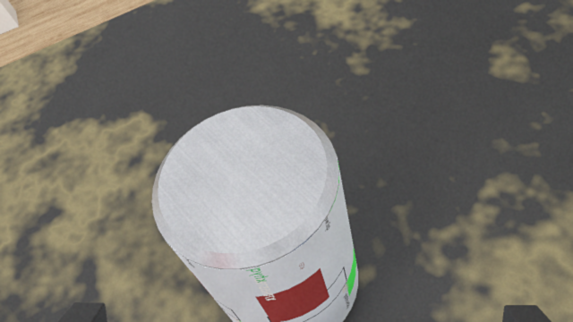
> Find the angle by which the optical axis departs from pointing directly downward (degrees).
Approx. 36 deg.
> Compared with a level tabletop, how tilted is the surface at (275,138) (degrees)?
Approx. 0 deg.
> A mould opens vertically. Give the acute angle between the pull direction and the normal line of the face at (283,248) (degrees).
Approx. 45 deg.
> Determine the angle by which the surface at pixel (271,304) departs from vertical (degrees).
Approx. 0 deg.
